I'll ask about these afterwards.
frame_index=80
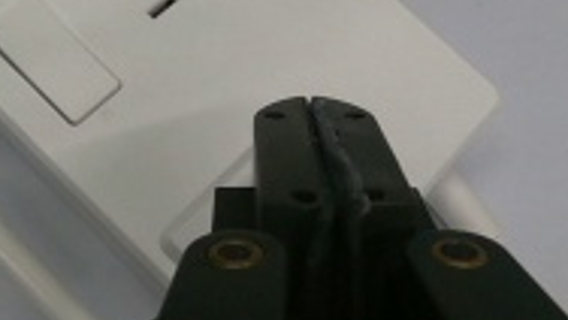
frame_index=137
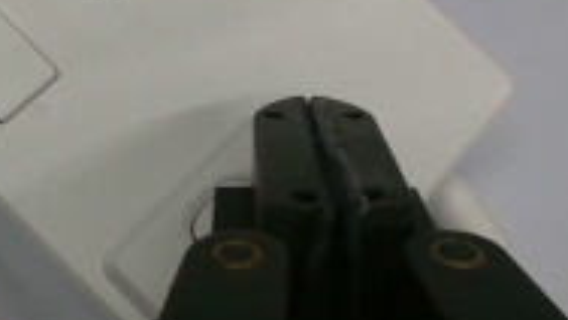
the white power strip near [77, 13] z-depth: 11.8 cm
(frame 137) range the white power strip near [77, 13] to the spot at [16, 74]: 1.5 cm
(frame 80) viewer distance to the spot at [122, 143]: 13.6 cm
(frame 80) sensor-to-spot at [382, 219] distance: 8.1 cm
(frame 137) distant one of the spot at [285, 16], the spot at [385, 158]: the spot at [285, 16]
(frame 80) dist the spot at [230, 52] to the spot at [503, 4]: 9.3 cm
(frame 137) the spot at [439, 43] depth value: 12.9 cm
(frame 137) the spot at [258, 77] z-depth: 12.1 cm
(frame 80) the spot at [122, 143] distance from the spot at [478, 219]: 8.6 cm
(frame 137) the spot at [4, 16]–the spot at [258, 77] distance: 4.7 cm
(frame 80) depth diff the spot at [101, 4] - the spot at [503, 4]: -5.0 cm
